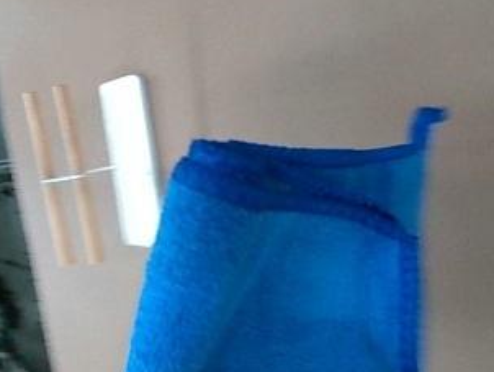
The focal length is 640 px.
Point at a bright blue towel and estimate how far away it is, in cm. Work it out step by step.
Pixel: (273, 343)
Edges: (134, 328), (417, 333)
Size in the image = sqrt((417 - 134)^2 + (333 - 328)^2) = 283 px
True size ≈ 6.9 cm
Distance from the camera = focal length * true size / size in the image = 640 * 6.9 / 283 = 15.6 cm
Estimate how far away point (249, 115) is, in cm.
68.8
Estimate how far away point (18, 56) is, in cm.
123.2
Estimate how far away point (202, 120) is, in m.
0.76
